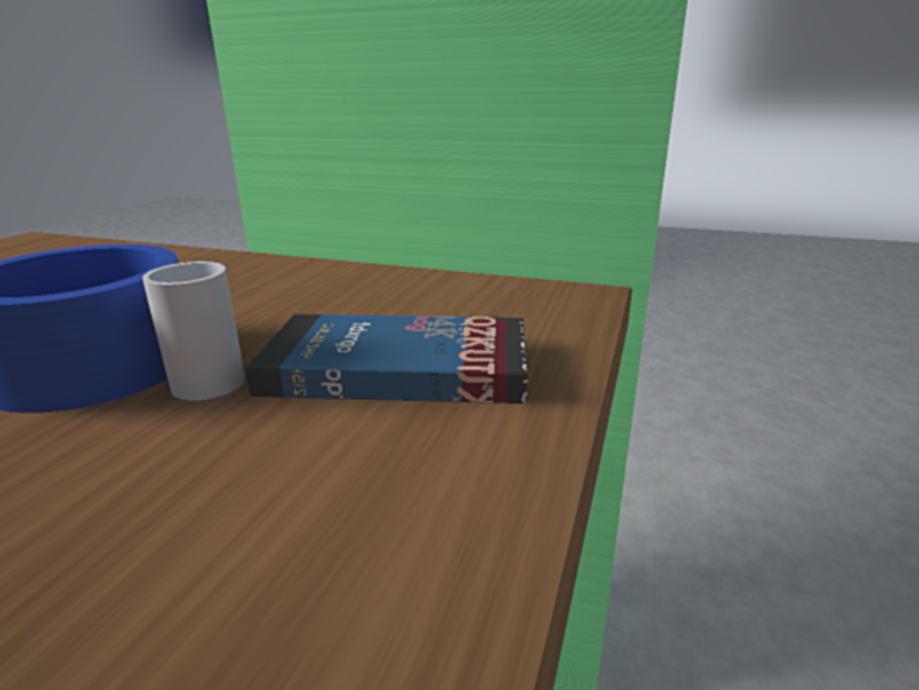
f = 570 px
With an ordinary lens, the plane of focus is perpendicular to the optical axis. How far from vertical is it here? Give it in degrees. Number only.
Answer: 24
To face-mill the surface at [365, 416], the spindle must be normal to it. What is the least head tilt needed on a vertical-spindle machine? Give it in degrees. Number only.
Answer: 0
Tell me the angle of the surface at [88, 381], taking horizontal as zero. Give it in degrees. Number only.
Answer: 90
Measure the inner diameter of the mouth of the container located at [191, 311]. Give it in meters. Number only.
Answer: 0.03
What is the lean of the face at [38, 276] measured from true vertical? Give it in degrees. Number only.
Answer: 0
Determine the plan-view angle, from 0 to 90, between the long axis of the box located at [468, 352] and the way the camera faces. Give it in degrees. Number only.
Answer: 86
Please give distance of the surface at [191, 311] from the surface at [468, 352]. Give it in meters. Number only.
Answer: 0.12
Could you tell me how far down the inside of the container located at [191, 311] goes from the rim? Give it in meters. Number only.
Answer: 0.05
